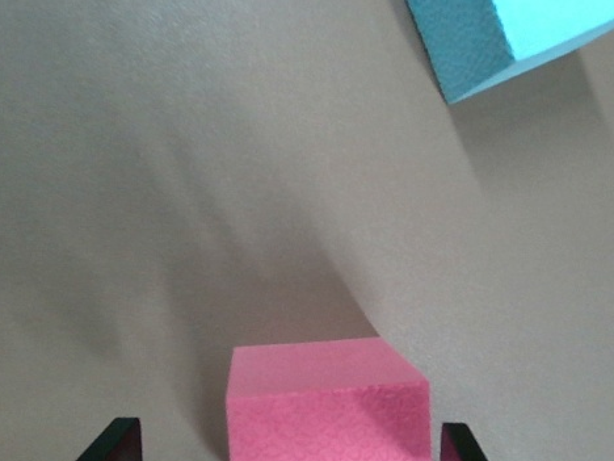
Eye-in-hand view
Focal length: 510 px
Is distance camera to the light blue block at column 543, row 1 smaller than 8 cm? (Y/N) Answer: N.
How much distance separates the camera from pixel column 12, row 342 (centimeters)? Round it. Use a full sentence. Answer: Pixel column 12, row 342 lies at roughly 19 cm from the camera.
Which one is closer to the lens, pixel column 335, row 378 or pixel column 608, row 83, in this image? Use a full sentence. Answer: In the depth comparison of pixel column 335, row 378 and pixel column 608, row 83, the closer one is pixel column 335, row 378.
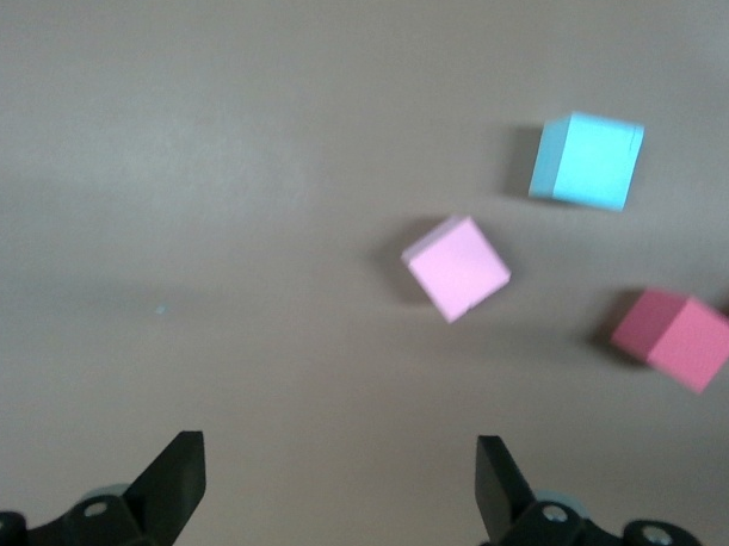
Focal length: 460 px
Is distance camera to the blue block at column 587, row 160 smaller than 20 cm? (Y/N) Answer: N.
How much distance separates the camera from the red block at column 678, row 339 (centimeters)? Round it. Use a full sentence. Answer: The red block at column 678, row 339 lies at roughly 38 cm from the camera.
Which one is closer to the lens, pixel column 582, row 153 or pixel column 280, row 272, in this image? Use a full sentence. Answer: In the depth comparison of pixel column 582, row 153 and pixel column 280, row 272, the closer one is pixel column 582, row 153.
